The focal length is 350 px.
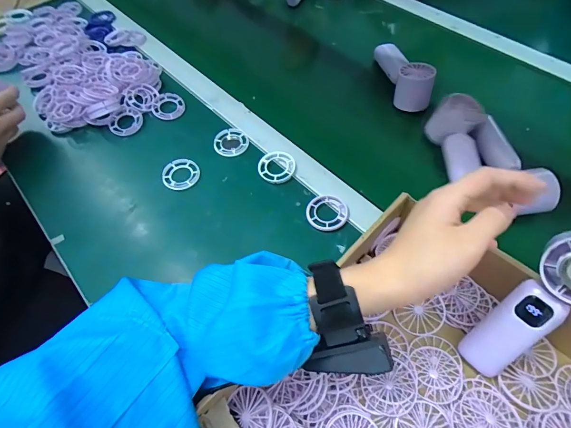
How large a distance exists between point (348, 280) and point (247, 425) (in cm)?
15.8

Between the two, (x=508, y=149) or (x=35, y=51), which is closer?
(x=508, y=149)

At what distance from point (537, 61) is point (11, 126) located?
2.898 ft

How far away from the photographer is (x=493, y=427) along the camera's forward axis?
12.09 inches

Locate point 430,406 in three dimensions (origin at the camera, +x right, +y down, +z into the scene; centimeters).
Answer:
(13.4, 17.9, 32.3)

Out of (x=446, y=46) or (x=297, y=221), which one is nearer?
(x=297, y=221)

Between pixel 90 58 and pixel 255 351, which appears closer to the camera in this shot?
pixel 255 351

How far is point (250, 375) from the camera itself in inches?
9.50

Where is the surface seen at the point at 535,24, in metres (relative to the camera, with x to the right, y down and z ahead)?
(0.517, -0.391, 0.722)

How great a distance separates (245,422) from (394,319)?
18.1 centimetres

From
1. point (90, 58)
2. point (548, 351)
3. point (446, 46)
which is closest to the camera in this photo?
point (548, 351)

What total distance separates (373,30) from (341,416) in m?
0.842

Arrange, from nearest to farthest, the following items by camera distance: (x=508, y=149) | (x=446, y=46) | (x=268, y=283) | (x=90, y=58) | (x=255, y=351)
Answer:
(x=255, y=351) → (x=268, y=283) → (x=508, y=149) → (x=90, y=58) → (x=446, y=46)

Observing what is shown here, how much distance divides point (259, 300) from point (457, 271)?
0.460 ft

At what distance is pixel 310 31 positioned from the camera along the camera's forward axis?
85.6 centimetres

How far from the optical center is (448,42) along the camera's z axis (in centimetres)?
117.2

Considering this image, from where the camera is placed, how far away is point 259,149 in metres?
0.527

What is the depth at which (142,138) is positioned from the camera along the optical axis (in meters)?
0.575

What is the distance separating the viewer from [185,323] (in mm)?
265

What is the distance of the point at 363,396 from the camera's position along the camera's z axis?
32.9 centimetres

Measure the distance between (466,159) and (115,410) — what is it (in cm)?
48.1

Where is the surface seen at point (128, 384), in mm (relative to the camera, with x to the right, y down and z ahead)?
(-107, 116, 238)

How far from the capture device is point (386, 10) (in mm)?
810
